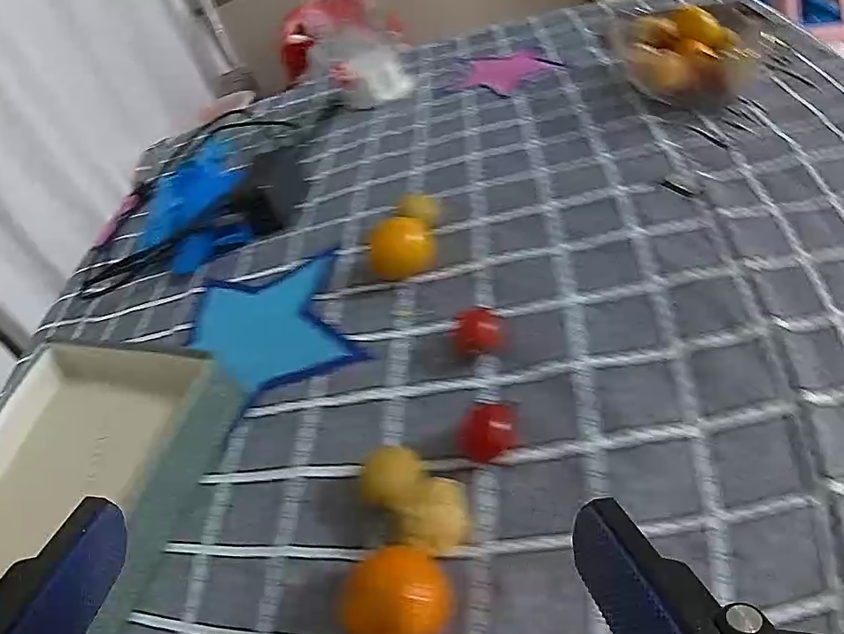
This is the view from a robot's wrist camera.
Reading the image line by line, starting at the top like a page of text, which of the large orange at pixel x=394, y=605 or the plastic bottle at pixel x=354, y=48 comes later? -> the large orange
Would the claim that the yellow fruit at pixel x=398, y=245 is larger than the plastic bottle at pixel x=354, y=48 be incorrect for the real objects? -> yes
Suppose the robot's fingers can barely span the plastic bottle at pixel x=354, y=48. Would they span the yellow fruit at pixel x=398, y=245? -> yes
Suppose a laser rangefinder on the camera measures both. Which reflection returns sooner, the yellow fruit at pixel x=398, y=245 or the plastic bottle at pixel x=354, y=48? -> the yellow fruit
